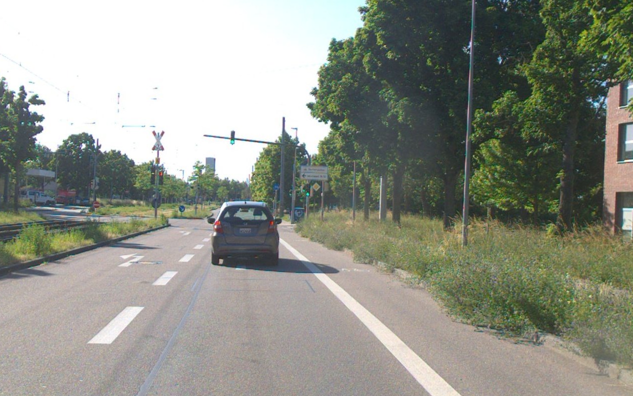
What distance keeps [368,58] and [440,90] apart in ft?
10.6

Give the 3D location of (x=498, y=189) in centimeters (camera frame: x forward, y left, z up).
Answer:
(5704, -1259, 53)

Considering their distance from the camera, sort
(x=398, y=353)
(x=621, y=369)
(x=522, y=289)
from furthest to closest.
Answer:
(x=522, y=289), (x=398, y=353), (x=621, y=369)

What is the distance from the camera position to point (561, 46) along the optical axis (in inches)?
871

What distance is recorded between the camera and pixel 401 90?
3270cm

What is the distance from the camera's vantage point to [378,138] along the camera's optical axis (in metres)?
34.9

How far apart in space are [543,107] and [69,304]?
17259 millimetres

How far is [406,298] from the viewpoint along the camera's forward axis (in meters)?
13.2

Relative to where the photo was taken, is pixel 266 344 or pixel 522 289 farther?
pixel 522 289

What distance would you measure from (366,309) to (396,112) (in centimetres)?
2116

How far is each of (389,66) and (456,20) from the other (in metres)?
3.42

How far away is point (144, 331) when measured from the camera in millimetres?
9493

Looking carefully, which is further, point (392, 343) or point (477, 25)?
point (477, 25)

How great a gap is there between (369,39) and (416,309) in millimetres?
22880

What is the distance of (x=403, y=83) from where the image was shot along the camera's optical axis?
36.3 meters

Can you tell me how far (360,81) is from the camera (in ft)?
117

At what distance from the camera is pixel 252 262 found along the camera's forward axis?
812 inches

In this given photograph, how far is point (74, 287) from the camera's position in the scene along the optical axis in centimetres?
1370

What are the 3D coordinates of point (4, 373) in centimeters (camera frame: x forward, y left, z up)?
(684, 270, -145)

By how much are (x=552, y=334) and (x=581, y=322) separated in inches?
32.7

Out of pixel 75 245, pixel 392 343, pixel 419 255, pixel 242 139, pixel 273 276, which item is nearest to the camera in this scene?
pixel 392 343

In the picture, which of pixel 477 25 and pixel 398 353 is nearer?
pixel 398 353

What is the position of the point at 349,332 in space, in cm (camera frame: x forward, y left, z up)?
(964, -39, -153)
